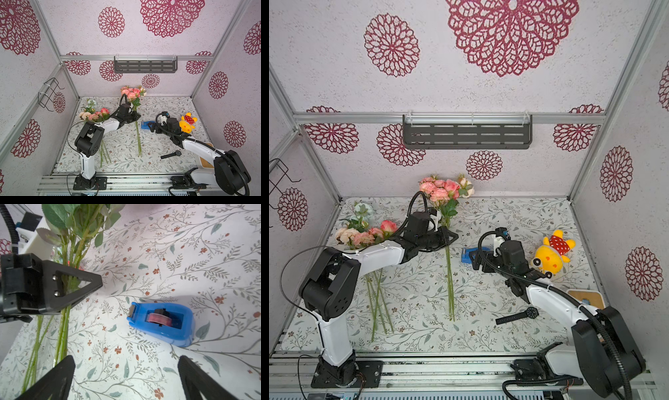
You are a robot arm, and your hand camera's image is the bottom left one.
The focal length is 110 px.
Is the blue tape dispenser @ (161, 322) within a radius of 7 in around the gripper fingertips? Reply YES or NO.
YES.

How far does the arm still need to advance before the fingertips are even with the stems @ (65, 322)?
2.4 in.

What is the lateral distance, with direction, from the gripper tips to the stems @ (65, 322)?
Left: 3.5 in.

